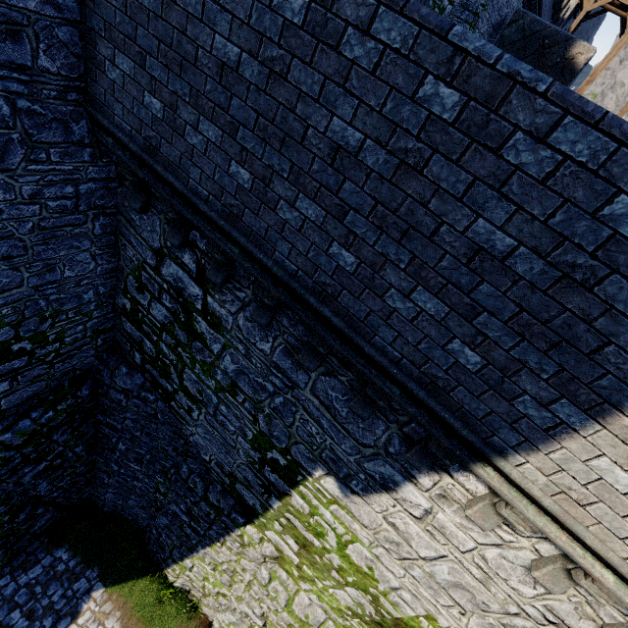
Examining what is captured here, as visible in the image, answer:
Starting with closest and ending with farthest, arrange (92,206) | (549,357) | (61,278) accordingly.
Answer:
(549,357) < (92,206) < (61,278)

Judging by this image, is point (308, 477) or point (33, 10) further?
point (308, 477)

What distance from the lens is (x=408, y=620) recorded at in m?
6.20

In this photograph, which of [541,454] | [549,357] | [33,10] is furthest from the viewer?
[33,10]

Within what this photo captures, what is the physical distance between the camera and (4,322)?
5.77 meters

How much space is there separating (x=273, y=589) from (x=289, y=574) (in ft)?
2.34

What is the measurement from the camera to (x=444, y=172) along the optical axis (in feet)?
8.04

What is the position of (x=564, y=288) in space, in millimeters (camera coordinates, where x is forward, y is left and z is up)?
(2334, -1864, 186)

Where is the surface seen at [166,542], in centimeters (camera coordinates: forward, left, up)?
(1049, 493, -762)

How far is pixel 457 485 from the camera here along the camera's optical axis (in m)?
4.23

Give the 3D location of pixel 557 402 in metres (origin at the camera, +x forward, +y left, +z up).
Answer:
(2.67, -2.07, -0.76)

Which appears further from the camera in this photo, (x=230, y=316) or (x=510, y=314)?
(x=230, y=316)

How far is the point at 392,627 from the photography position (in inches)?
261

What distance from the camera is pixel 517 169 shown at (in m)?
2.21

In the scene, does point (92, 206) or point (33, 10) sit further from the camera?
point (92, 206)

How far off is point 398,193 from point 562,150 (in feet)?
3.62

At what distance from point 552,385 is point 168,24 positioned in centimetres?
507

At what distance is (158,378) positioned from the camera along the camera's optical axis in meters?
8.03

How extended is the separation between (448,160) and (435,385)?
2095mm

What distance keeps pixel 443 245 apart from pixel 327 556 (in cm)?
739

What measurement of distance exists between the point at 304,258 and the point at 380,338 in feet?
3.94

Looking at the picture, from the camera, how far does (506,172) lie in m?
2.25

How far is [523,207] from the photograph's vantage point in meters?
2.28
